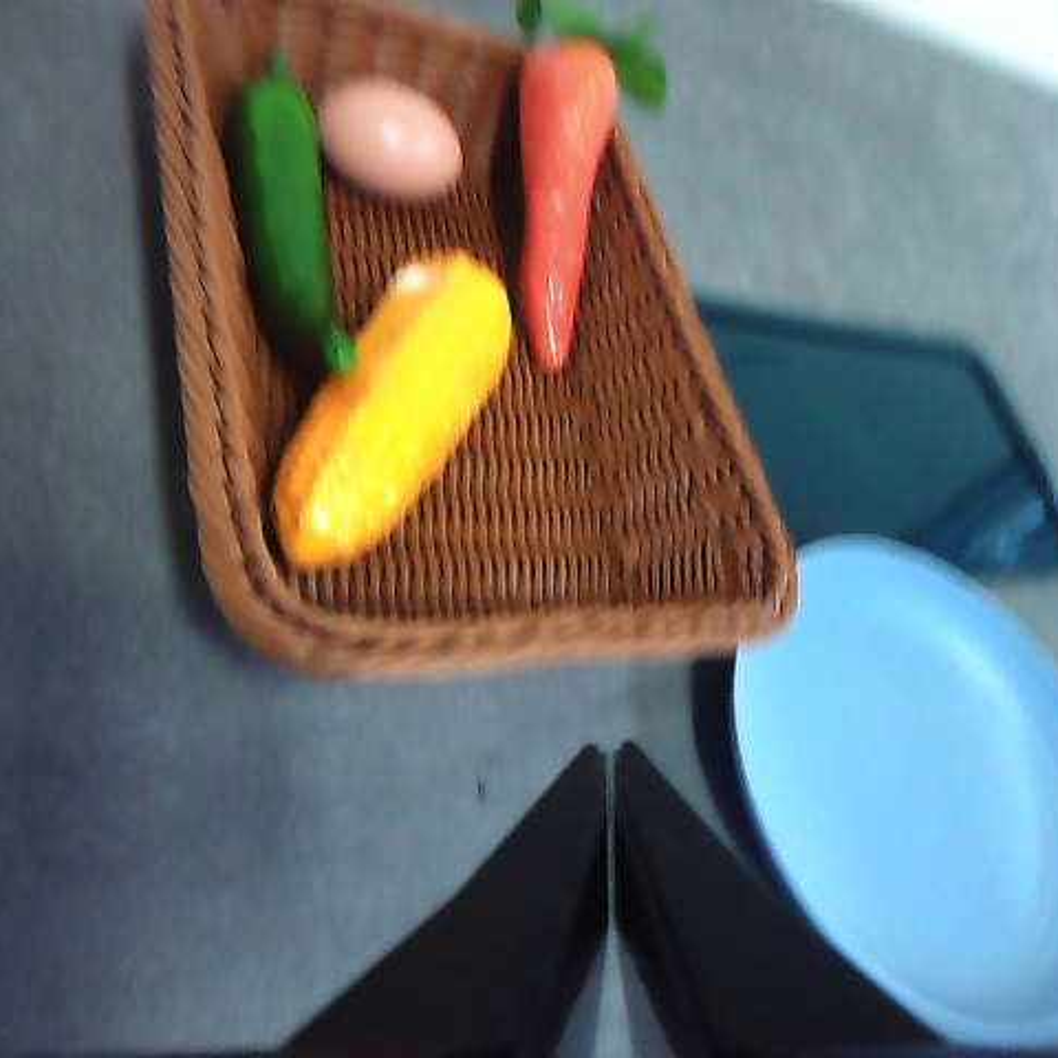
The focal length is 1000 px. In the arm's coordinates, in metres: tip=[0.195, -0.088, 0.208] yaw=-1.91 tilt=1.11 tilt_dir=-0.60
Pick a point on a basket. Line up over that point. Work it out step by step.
Basket: pixel (241, 552)
Spot straight below the gripper: below the picture
Error right in the picture: about -0.047 m
Error up in the picture: about 0.102 m
Picture right, in the arm's axes = (cos(yaw), sin(yaw)) = (cos(-1.91), sin(-1.91)) = (-0.333, -0.943)
Picture up, in the arm's axes = (-sin(yaw), cos(yaw)) = (0.943, -0.333)
Move = error right * picture right + error up * picture up = -0.047 * (-0.333, -0.943) + 0.102 * (0.943, -0.333) = (0.112, 0.010) m
Target = tip + move = (0.195, -0.088) + (0.112, 0.010) = (0.307, -0.078) m
Distance to move = sqrt(0.112^2 + 0.010^2) = 0.112 m
Lined up before the move (within 0.02 m)? 0.112 >= 0.02, so no
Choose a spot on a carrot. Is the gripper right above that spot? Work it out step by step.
Carrot: pixel (563, 188)
Spot straight below the gripper: below the picture
Error right in the picture: about 0.034 m
Error up in the picture: about 0.315 m
Picture right, in the arm's axes = (cos(yaw), sin(yaw)) = (cos(-1.91), sin(-1.91)) = (-0.333, -0.943)
Picture up, in the arm's axes = (-sin(yaw), cos(yaw)) = (0.943, -0.333)
Move = error right * picture right + error up * picture up = 0.034 * (-0.333, -0.943) + 0.315 * (0.943, -0.333) = (0.286, -0.137) m
Target = tip + move = (0.195, -0.088) + (0.286, -0.137) = (0.481, -0.225) m
Distance to move = sqrt(0.286^2 + (-0.137)^2) = 0.317 m
Lined up (within 0.02 m)? 0.317 >= 0.02, so no
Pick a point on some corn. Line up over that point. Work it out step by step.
Corn: pixel (395, 411)
Spot straight below the gripper: below the picture
Error right in the picture: about -0.014 m
Error up in the picture: about 0.170 m
Picture right, in the arm's axes = (cos(yaw), sin(yaw)) = (cos(-1.91), sin(-1.91)) = (-0.333, -0.943)
Picture up, in the arm's axes = (-sin(yaw), cos(yaw)) = (0.943, -0.333)
Move = error right * picture right + error up * picture up = -0.014 * (-0.333, -0.943) + 0.170 * (0.943, -0.333) = (0.165, -0.043) m
Target = tip + move = (0.195, -0.088) + (0.165, -0.043) = (0.360, -0.131) m
Distance to move = sqrt(0.165^2 + (-0.043)^2) = 0.171 m
Lined up before the move (within 0.02 m)? 0.171 >= 0.02, so no
